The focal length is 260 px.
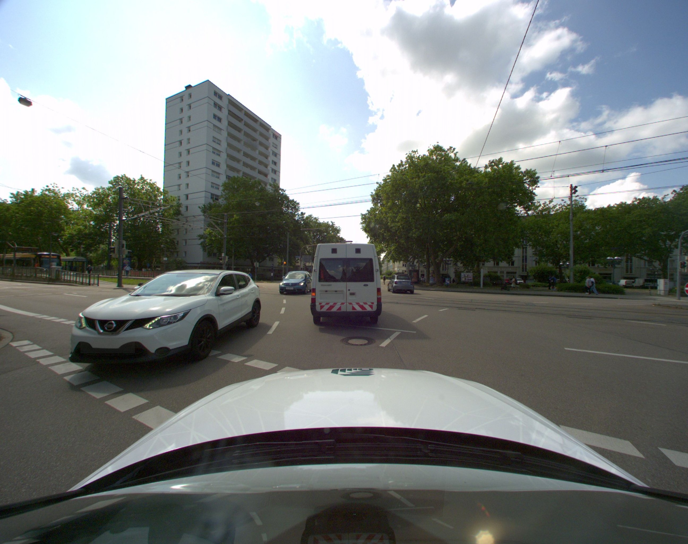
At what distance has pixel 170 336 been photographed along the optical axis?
4081mm

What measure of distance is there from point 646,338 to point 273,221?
1963 inches

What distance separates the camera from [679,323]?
321 inches

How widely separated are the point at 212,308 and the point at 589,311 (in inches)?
550

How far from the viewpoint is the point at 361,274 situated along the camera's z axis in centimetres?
951

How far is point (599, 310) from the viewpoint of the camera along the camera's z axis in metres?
11.3

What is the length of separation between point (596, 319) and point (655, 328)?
1.51m

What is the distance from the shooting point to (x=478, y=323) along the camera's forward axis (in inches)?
307

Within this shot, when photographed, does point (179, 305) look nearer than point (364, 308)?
Yes

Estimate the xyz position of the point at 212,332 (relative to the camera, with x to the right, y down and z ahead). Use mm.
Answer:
(-2541, 1152, 4811)

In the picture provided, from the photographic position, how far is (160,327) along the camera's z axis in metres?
4.09

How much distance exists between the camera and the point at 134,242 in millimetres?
53217

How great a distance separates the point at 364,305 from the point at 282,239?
148 ft

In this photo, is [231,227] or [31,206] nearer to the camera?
[231,227]

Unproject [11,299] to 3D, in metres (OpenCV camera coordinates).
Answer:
(-16.85, 1.43, 12.84)

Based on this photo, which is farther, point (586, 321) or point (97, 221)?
point (97, 221)

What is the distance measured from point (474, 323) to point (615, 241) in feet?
207

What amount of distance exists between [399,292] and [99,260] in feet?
304

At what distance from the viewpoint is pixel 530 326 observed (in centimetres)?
740

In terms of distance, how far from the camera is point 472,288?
1206 inches

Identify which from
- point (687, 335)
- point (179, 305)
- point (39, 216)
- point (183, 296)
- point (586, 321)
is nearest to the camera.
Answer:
point (179, 305)

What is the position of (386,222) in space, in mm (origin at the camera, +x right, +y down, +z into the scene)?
(5026, -6295, 34399)

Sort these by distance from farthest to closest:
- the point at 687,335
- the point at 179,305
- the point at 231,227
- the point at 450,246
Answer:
1. the point at 231,227
2. the point at 450,246
3. the point at 687,335
4. the point at 179,305
